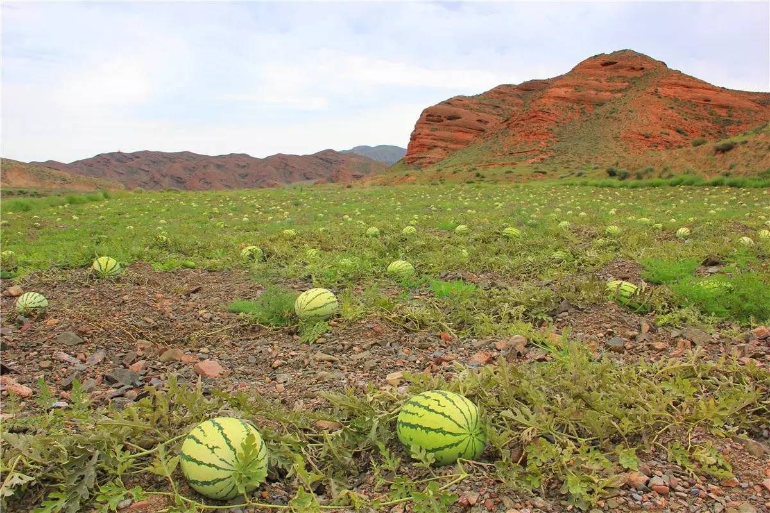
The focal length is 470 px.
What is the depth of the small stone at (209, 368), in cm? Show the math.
Opposite edges: (194, 365), (224, 371)
True size ≈ 22.9 cm
Apparent size = √((224 - 194)² + (371 - 365)²) = 31 px
Distance from the camera = focal length × true size / apparent size = 470 × 22.9 / 31 = 347.2 cm
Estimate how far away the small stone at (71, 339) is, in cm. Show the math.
Opposite edges: (56, 339), (82, 338)
True size ≈ 22.2 cm
Apparent size = √((82 - 56)² + (339 - 338)²) = 26 px
Distance from the camera = focal length × true size / apparent size = 470 × 22.2 / 26 = 401.3 cm
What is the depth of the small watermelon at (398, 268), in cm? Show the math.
Opposite edges: (386, 269), (414, 269)
True size ≈ 35.2 cm
Apparent size = 414 - 386 = 28 px
Distance from the camera = focal length × true size / apparent size = 470 × 35.2 / 28 = 590.9 cm
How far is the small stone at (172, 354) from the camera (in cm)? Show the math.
Opposite edges: (158, 357), (183, 354)
True size ≈ 20.2 cm
Apparent size = √((183 - 158)² + (357 - 354)²) = 25 px
Distance from the camera = focal length × true size / apparent size = 470 × 20.2 / 25 = 379.8 cm
